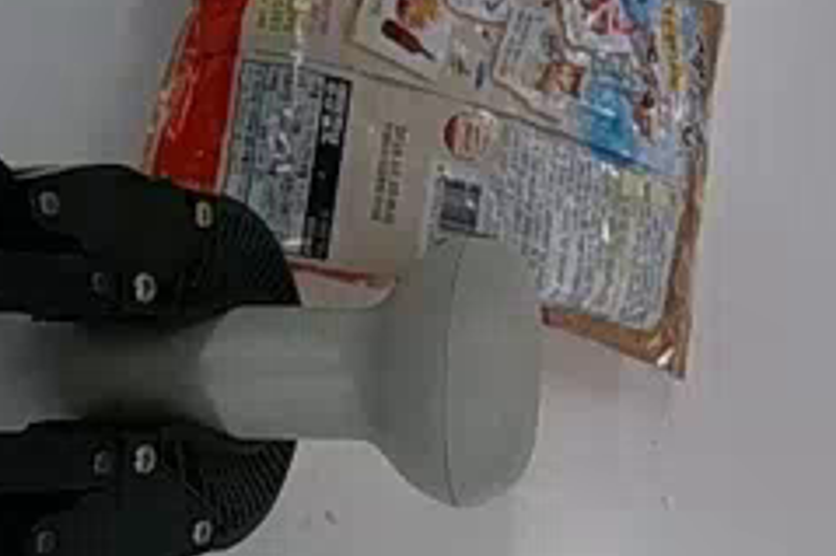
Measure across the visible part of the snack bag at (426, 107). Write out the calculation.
Physical size ≈ 20.3 cm
Edge pixels: (185, 39), (703, 185)
Size in the image = √((703 - 185)² + (185 - 39)²) = 538 px
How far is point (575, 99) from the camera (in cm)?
28.7
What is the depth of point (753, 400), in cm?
40.1
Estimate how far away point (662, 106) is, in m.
0.31
